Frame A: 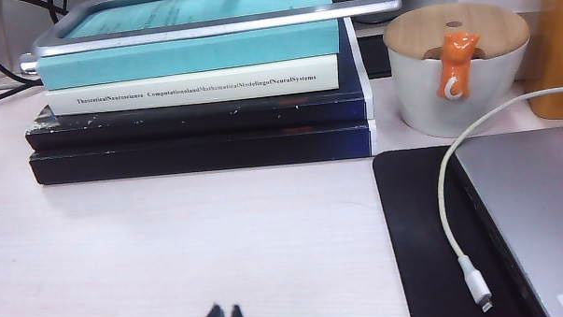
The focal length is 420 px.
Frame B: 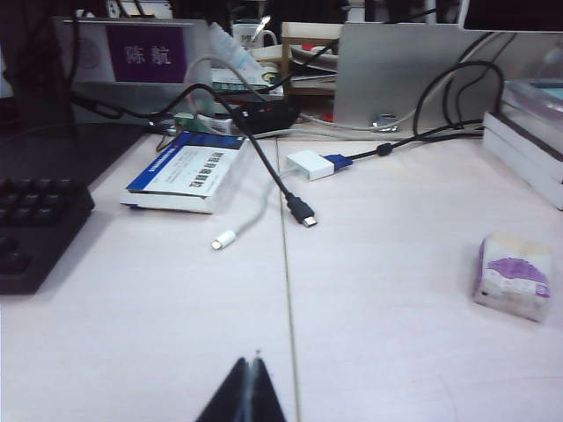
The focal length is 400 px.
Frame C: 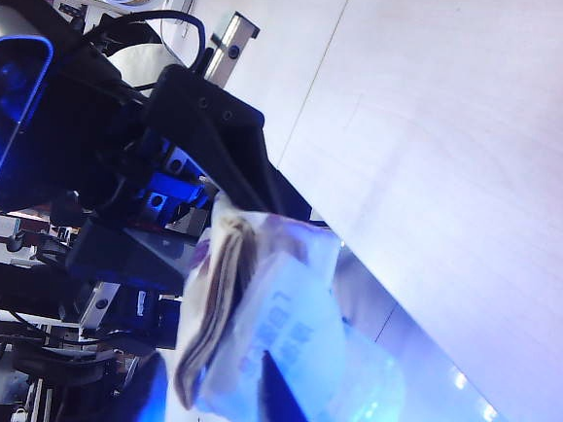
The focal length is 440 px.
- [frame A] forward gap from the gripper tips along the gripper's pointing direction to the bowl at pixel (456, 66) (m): 0.22
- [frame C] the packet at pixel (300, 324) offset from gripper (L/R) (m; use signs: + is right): +0.02
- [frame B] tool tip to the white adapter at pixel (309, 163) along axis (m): 0.42
